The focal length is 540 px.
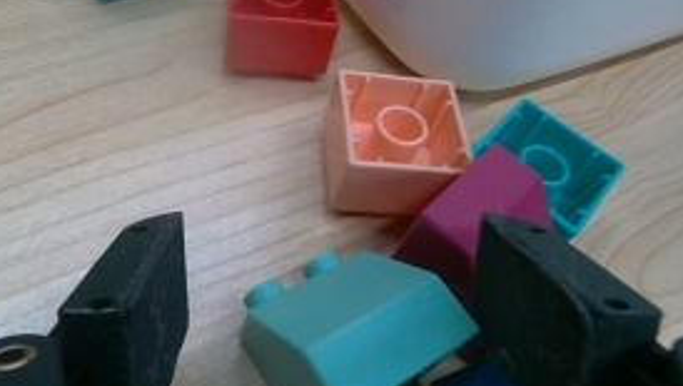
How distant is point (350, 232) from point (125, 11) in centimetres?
10.4

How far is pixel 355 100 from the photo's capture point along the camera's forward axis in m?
0.149

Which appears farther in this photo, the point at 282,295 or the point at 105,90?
the point at 105,90

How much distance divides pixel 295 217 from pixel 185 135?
3.9cm

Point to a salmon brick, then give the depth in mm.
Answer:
(395, 140), 136 mm

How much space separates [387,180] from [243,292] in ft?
0.144

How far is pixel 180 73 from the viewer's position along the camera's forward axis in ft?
0.532

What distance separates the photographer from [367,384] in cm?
8.0

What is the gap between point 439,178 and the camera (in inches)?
5.25

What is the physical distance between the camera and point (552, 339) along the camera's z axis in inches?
3.00

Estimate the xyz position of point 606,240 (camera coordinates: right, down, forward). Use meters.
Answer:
(0.077, 0.014, 0.167)

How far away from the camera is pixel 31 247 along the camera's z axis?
0.119 m

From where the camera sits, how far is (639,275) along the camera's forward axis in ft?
0.532

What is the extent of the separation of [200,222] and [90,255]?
2.8 centimetres

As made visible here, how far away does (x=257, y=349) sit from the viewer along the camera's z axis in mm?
108

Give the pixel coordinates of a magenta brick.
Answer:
(477, 210)

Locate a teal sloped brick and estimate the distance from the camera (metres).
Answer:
[355,342], 0.082 metres

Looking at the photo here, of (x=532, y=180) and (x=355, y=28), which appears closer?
(x=532, y=180)

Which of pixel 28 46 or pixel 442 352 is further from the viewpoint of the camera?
pixel 28 46

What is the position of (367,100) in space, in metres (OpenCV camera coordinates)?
(0.007, -0.025, 0.149)

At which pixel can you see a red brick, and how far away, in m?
(282,8), 0.158 m
